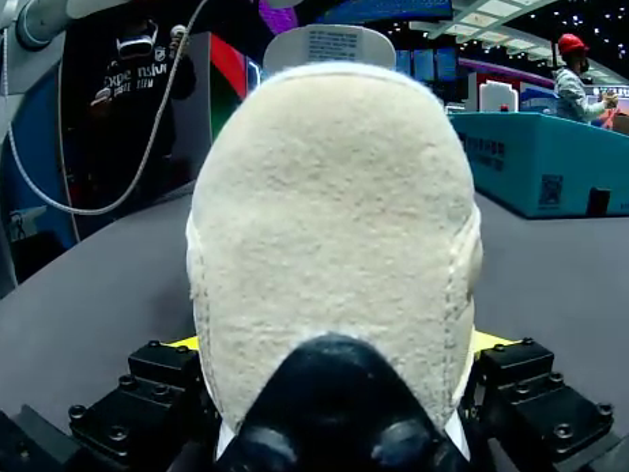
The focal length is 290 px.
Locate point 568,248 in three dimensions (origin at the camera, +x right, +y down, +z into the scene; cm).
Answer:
(26.4, 1.6, 21.6)

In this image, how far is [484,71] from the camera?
4.931 meters

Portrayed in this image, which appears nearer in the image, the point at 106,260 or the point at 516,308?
the point at 516,308

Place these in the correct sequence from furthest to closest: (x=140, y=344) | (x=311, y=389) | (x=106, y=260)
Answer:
(x=106, y=260) → (x=140, y=344) → (x=311, y=389)

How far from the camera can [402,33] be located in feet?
16.093

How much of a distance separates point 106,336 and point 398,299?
18.9 centimetres

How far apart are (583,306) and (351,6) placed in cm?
629.5

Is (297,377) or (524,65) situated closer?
(297,377)

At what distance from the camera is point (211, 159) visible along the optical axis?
62 mm

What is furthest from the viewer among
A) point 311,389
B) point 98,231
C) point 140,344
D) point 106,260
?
point 98,231

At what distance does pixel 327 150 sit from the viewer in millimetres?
56

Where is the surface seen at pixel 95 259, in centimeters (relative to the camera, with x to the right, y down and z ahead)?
(-25.0, 2.8, 25.8)

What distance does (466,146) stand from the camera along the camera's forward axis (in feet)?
1.592

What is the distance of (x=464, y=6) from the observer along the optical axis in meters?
4.151

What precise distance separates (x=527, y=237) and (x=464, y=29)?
7029 mm

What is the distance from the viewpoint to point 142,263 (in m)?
0.248

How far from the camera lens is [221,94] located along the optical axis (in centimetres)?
459.4

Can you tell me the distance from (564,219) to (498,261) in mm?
204

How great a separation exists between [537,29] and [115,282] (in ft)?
25.192

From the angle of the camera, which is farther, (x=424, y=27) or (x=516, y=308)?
(x=424, y=27)

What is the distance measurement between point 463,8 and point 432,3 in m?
1.102

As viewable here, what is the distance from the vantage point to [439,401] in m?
0.054

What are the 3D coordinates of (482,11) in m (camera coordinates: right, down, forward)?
(3.609, -5.025, 4.123)
